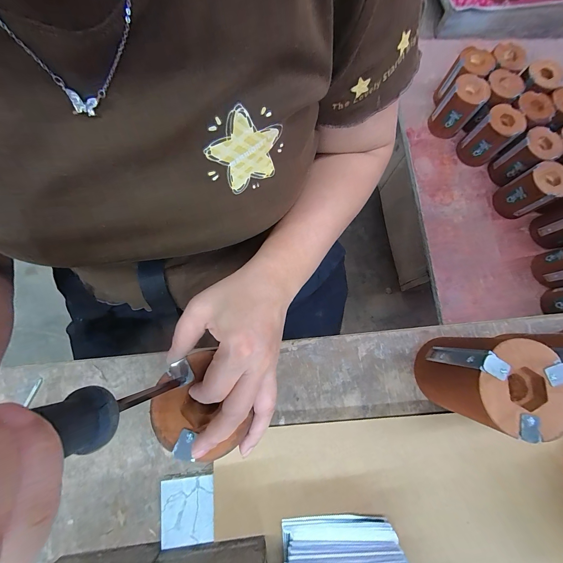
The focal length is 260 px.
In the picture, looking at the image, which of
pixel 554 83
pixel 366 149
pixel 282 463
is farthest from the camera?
pixel 554 83

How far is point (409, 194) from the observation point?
0.82m

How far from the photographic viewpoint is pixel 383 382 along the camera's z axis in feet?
1.00

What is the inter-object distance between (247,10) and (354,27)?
0.06m

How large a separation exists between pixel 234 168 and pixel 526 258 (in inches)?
28.90

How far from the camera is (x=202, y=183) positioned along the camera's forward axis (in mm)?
168

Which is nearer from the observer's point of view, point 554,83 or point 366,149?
point 366,149

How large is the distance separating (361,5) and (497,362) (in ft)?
0.86

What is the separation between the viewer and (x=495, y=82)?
57.5 cm

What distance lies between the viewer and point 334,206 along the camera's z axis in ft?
0.79

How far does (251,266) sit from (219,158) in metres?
0.08

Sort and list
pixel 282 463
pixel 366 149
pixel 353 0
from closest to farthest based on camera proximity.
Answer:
pixel 353 0, pixel 366 149, pixel 282 463

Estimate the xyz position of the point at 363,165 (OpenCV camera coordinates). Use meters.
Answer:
(0.079, -0.111, 0.252)

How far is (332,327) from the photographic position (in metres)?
0.42

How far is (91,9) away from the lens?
0.11 m

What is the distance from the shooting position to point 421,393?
303 mm

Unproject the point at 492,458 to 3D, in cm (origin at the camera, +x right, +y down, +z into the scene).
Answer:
(22.2, 18.6, 27.6)

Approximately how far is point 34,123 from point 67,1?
0.189 feet

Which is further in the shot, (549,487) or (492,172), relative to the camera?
(492,172)

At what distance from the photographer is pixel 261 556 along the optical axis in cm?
23.0

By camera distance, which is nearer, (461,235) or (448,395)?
(448,395)

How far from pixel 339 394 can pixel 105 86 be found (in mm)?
322

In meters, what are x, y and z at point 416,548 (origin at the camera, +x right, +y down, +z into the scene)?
(0.132, 0.262, 0.258)
